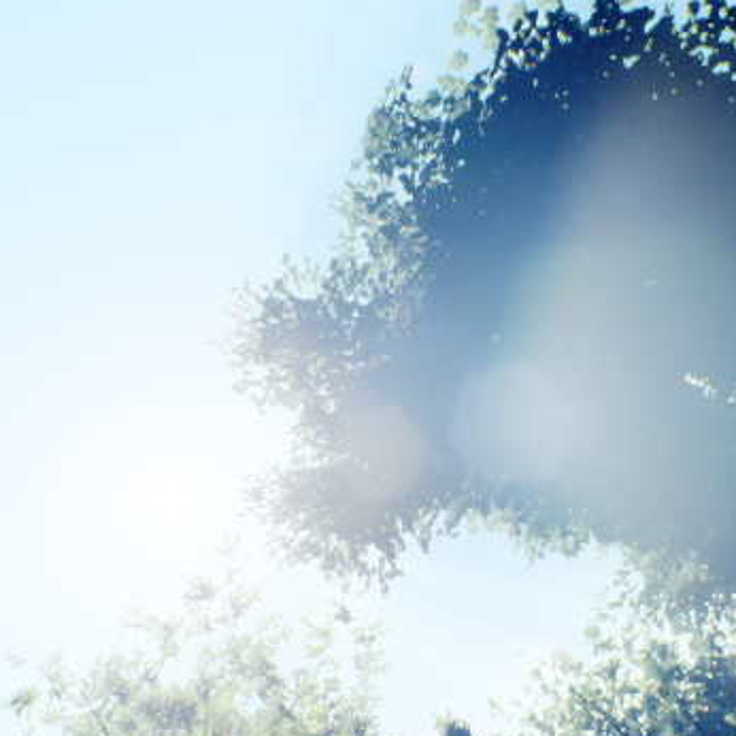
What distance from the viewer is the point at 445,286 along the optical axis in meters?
22.5

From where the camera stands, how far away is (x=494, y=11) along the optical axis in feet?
83.6

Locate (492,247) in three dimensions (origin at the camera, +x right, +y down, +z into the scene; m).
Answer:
(3.78, -3.43, 20.17)

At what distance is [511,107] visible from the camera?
1940 cm

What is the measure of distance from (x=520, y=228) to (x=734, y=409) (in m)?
13.2

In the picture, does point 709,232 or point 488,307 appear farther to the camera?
point 488,307

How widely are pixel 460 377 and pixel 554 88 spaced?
834 cm

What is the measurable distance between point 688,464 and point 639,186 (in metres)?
14.2

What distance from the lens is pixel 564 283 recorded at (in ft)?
64.0

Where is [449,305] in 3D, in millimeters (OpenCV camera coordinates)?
(3082, -2132, 24539)

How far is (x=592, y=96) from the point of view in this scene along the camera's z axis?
17.0 m

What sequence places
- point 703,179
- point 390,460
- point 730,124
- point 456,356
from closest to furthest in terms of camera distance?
point 730,124 < point 703,179 < point 390,460 < point 456,356

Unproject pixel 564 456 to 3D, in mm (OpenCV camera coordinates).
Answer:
(6847, 3083, 22563)

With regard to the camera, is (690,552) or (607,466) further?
(690,552)

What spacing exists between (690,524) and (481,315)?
1279 cm

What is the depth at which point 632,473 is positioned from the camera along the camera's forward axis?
2252 cm

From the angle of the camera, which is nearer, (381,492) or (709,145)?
(709,145)

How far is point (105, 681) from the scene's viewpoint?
27891 millimetres

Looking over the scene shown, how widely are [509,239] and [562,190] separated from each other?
7.74 feet

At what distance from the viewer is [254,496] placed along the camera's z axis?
24.9m

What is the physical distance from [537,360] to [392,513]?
626 cm

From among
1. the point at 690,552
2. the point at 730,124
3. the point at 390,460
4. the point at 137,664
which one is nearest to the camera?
the point at 730,124

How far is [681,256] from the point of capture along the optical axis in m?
18.6
